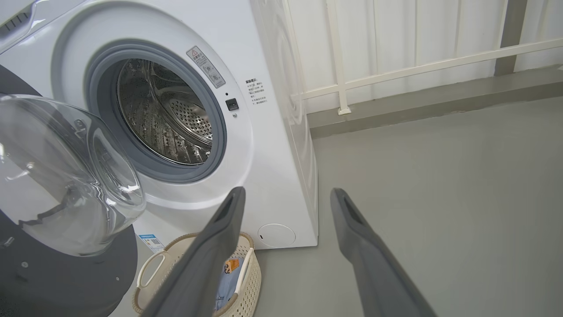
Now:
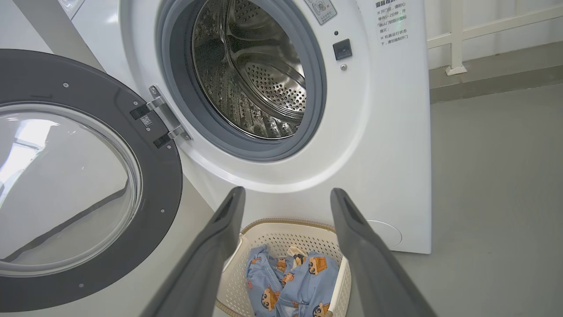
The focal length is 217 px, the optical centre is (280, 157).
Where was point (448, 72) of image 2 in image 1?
[339, 112]
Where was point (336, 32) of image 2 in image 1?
[226, 93]
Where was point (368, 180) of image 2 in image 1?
[262, 192]
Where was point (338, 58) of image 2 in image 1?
[230, 109]
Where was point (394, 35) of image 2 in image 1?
[259, 99]
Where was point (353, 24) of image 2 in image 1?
[236, 90]
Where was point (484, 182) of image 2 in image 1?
[354, 192]
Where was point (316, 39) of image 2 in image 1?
[215, 96]
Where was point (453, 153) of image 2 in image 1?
[338, 172]
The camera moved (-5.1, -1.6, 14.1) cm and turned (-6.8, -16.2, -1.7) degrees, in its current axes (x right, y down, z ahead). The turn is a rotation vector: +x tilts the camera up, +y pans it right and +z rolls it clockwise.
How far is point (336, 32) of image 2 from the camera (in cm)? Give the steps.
In image 1: (226, 93)
Lens distortion: small
Corrected for the turn = (226, 93) rotated by (6.8, 16.2, 1.7) degrees = (290, 65)
Parallax in x = 290 - 336 = -46 px
Pixels from centre = 290 - 280 = 10 px
Depth = (focal length × move right - pixels from centre × move ahead) / parallax = (217 × (-5.1) - 10 × 14.1) / (-46) = (-1106.7 - 141) / (-46) = -1247.7 / (-46) = 27.1 cm
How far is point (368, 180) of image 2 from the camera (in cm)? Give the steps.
In image 1: (262, 192)
Lens distortion: small
Corrected for the turn = (262, 192) rotated by (6.8, 16.2, 1.7) degrees = (323, 167)
Parallax in x = 323 - 368 = -45 px
Pixels from centre = 323 - 280 = 43 px
Depth = (focal length × move right - pixels from centre × move ahead) / parallax = (217 × (-5.1) - 43 × 14.1) / (-45) = (-1106.7 - 606.3) / (-45) = -1713 / (-45) = 38.1 cm
